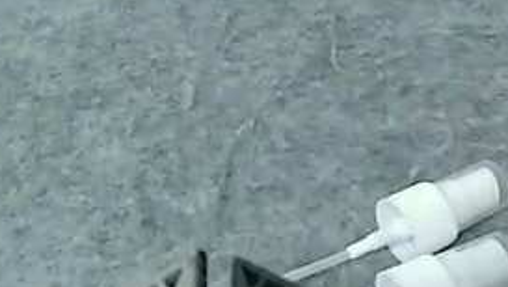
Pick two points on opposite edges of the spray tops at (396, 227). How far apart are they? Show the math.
True size ≈ 2.1 cm
Endpoints: (383, 200), (411, 257)
Size in pixels = sqrt((411 - 383)^2 + (257 - 200)^2) = 64 px
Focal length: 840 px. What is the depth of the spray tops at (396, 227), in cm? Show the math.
Depth = focal length * true size / size in pixels = 840 * 2.1 / 64 = 27.6 cm
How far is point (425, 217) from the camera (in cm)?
27.3
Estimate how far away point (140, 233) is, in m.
0.301
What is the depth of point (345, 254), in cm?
29.1
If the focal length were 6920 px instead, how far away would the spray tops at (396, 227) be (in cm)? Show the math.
Depth = focal length * true size / size in pixels = 6920 * 2.1 / 64 = 227.1 cm
